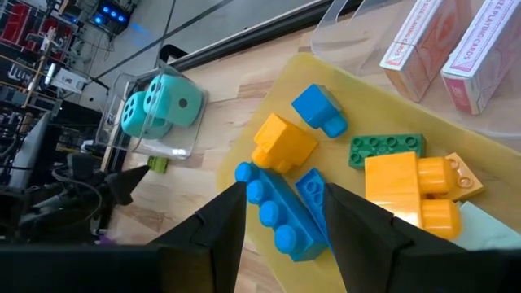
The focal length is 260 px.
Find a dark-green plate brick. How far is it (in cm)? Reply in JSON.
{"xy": [384, 148], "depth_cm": 24.4}
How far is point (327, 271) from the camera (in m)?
0.27
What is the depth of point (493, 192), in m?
0.20
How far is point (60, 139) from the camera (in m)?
1.02
